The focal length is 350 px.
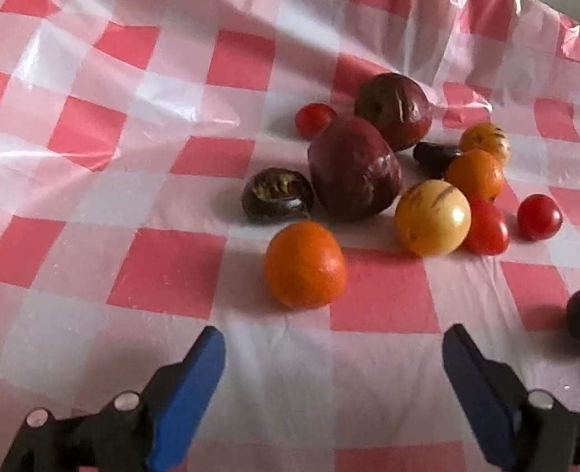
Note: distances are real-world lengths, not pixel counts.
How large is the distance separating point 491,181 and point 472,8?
174mm

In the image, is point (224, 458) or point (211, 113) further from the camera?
point (211, 113)

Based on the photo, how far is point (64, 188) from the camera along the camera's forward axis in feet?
0.712

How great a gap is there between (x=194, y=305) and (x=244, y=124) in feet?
0.594

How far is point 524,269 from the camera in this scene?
19.2cm

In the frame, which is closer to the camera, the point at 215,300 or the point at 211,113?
the point at 215,300

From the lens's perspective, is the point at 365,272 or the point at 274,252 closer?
the point at 274,252

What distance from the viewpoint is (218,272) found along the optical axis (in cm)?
17.7

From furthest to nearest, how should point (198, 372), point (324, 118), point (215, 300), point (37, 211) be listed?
point (324, 118)
point (37, 211)
point (215, 300)
point (198, 372)

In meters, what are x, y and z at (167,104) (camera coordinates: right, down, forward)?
(-0.103, -0.107, 0.259)

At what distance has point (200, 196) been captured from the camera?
0.220m

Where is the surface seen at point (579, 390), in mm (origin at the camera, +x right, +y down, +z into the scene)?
(157, 87, 126)

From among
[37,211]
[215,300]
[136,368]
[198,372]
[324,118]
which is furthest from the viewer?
[324,118]

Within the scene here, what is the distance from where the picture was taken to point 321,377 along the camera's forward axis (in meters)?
0.139

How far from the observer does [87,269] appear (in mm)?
170

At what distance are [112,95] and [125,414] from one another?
24.8cm

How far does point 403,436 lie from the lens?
0.392 ft

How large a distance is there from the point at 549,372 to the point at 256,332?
157 mm

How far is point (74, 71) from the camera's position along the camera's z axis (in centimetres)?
21.4

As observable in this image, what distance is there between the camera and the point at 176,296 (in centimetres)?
16.4

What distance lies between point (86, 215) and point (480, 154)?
0.891ft

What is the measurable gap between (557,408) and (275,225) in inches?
6.74

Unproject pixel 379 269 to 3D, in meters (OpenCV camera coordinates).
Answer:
(0.049, 0.018, 0.185)
